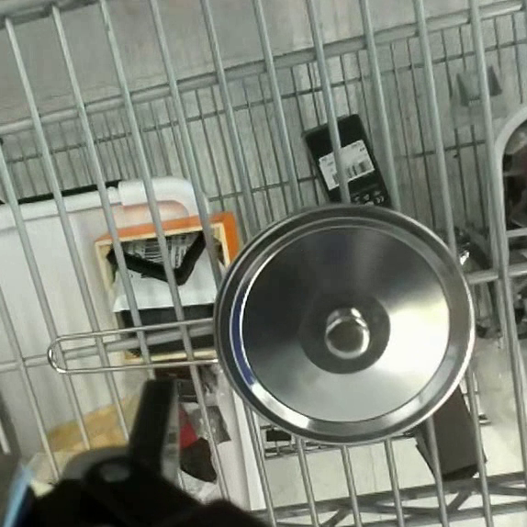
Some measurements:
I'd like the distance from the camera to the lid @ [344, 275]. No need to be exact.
Estimated at 0.28 m.
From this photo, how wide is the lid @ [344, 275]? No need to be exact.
About 0.11 m.
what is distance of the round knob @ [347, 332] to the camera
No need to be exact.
It's about 0.28 m away.
